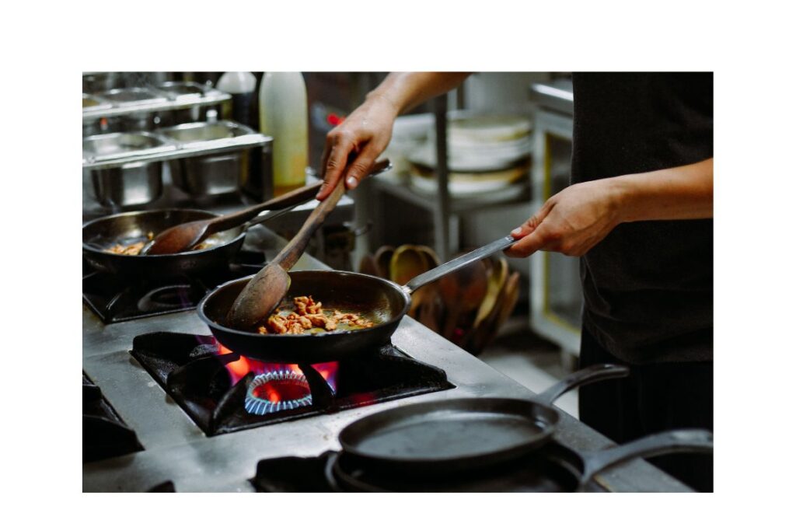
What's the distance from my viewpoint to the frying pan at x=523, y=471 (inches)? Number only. 62.4
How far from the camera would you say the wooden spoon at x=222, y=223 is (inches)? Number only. 81.8
